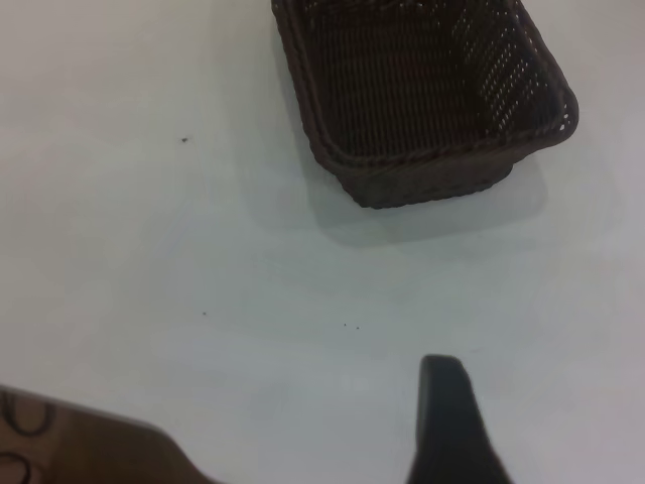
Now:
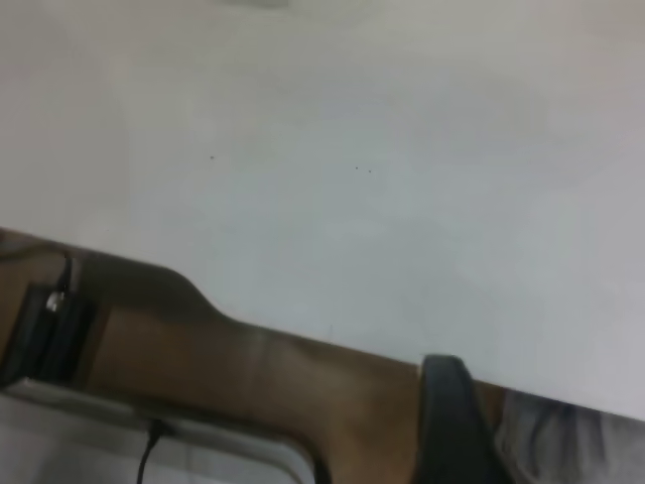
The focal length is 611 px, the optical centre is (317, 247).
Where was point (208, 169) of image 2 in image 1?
[199, 327]
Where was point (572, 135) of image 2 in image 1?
[544, 303]
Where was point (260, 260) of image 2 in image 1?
[245, 417]
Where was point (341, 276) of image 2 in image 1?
[328, 435]
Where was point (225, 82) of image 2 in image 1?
[221, 250]
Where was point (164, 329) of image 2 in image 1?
out of view
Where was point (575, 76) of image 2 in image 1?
[540, 252]
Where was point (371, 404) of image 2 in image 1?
out of view
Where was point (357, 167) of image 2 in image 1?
[343, 327]
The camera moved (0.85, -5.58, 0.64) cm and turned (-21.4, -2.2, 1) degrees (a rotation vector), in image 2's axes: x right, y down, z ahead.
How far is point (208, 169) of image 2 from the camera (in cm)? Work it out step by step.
Match in image 1: (199, 327)
Lens distortion: small
Corrected for the turn = (199, 327) rotated by (21.4, 2.2, -1) degrees = (221, 97)
Shift in y = 97 - 169 = -72 px
Pixels from centre = 97 - 247 = -150 px
Depth = (focal length * move down - pixels from centre * move ahead) / shift = (611 * (-5.58) - (-150) * 0.64) / (-72) = (-3409.38 - (-96)) / (-72) = -3313.38 / (-72) = 46.0 cm
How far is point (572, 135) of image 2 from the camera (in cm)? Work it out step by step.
Match in image 1: (544, 303)
Lens distortion: small
Corrected for the turn = (544, 303) rotated by (21.4, 2.2, -1) degrees = (580, 64)
Shift in y = 64 - 135 = -71 px
Pixels from centre = 64 - 247 = -183 px
Depth = (focal length * move down - pixels from centre * move ahead) / shift = (611 * (-5.58) - (-183) * 0.64) / (-71) = (-3409.38 - (-117.12)) / (-71) = -3292.26 / (-71) = 46.4 cm
